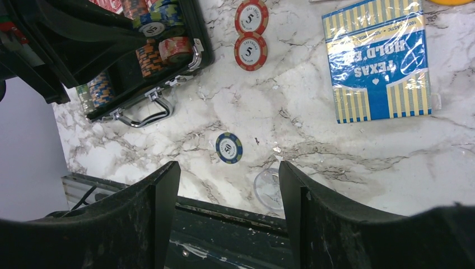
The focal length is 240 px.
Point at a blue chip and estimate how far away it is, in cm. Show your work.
Position in the image: (228, 142)
Edge pixels: (218, 137), (240, 159)
Apparent size = √((240 − 218)² + (159 − 137)²) = 31 px
Actual size ≈ 4.0 cm
Depth = focal length × actual size ÷ apparent size = 240 × 4.0 ÷ 31 = 31.0 cm
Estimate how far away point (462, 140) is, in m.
0.18
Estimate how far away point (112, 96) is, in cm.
38.3
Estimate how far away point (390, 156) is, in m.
0.21
